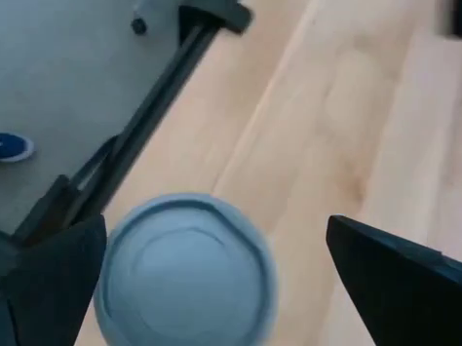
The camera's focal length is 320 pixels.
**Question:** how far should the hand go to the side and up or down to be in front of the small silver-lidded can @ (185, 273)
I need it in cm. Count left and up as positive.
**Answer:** 1.3, -1.5

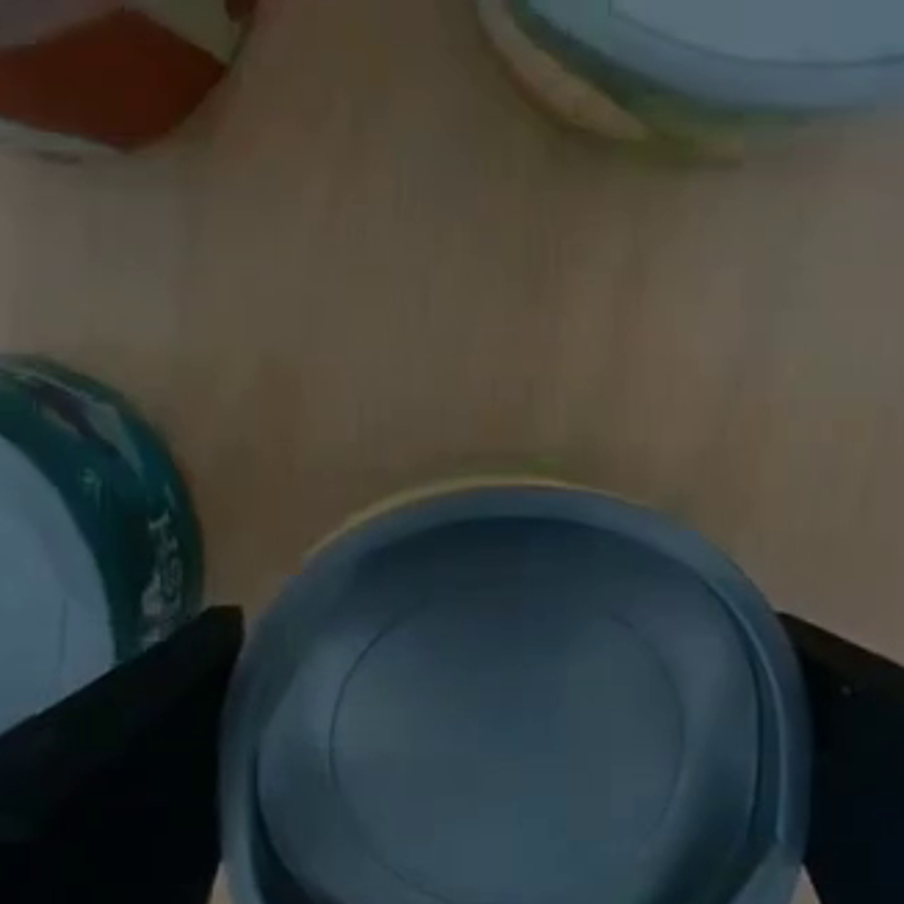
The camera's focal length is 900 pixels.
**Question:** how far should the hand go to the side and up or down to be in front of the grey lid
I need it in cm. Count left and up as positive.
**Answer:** 0.3, -0.4

